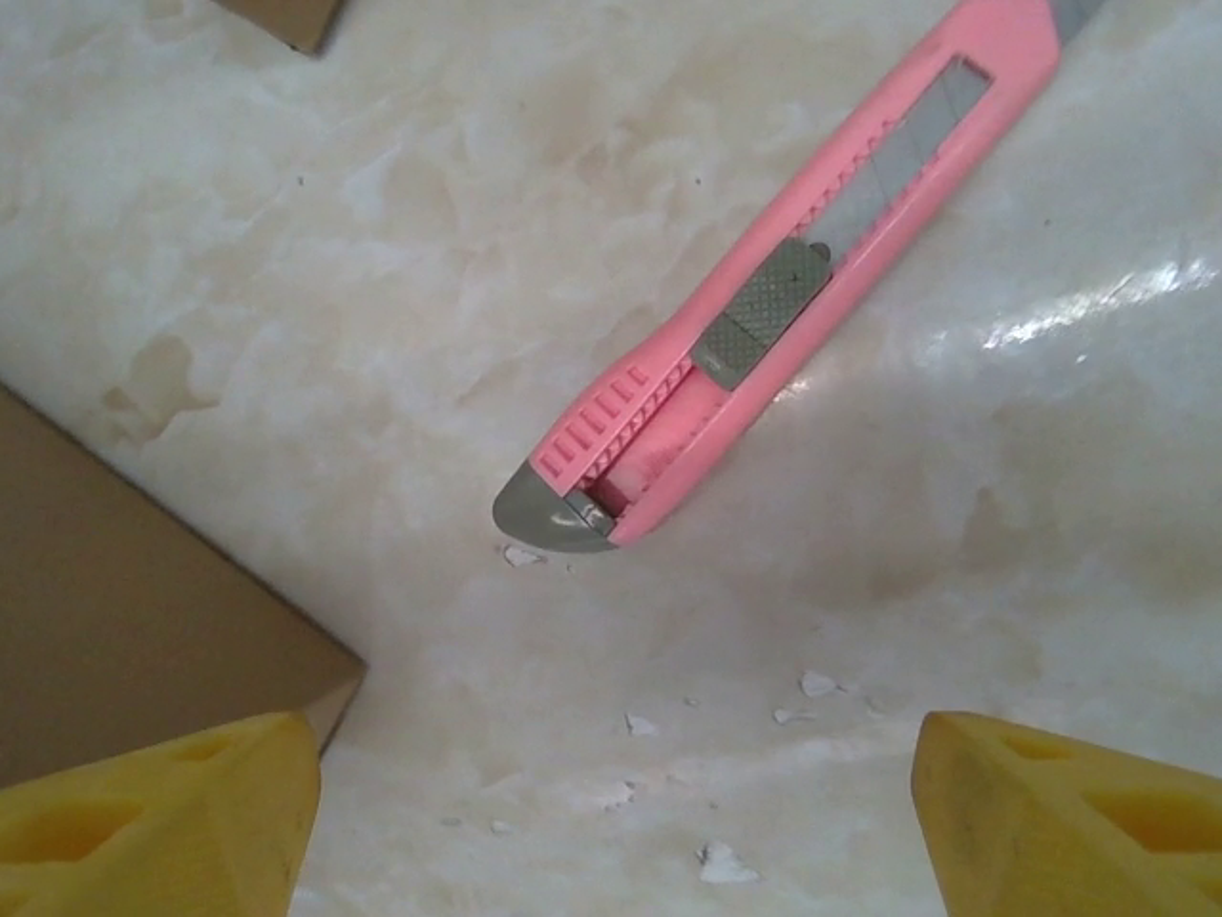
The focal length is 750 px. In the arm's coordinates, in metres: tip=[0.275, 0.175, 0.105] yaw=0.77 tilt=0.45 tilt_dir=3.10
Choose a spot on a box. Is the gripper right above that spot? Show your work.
Box: at (142, 640)
Going straight down, the gripper lands at: (736, 561)
Offset right in the picture: about -0.128 m
Offset up in the picture: about -0.015 m
Picture right, in the arm's axes = (cos(yaw), sin(yaw)) = (cos(0.77), sin(0.77)) = (0.718, 0.696)
Picture up, in the arm's axes = (-sin(yaw), cos(yaw)) = (-0.696, 0.718)
Move = offset right * picture right + offset up * picture up = -0.128 * (0.718, 0.696) + (-0.015) * (-0.696, 0.718) = (-0.081, -0.100) m
Target = tip + move = (0.275, 0.175) + (-0.081, -0.100) = (0.194, 0.075) m
Distance to move = sqrt((-0.081)^2 + (-0.100)^2) = 0.129 m
Lined up (within 0.02 m)? 0.129 >= 0.02, so no
